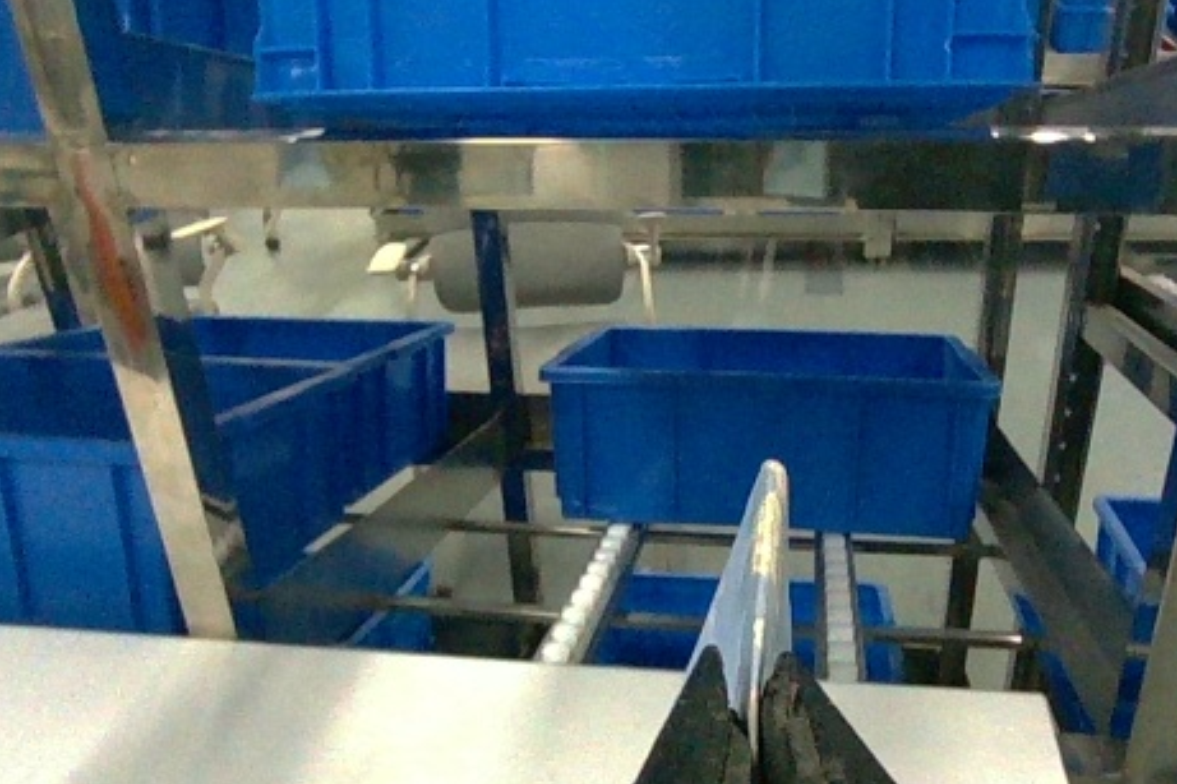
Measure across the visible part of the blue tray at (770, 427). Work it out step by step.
True size ≈ 44.4 cm
Edge pixels: (553, 417), (983, 438)
Size in the image = √((983 - 553)² + (438 - 417)²) = 431 px
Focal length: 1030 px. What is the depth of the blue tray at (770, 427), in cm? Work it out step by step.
Distance from the camera = focal length × true size / size in the image = 1030 × 44.4 / 431 = 106.1 cm
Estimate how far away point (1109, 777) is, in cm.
67.9
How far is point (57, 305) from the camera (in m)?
1.454
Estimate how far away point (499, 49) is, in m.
0.521
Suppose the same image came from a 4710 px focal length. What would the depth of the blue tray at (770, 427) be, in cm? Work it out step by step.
Distance from the camera = focal length × true size / size in the image = 4710 × 44.4 / 431 = 485.2 cm
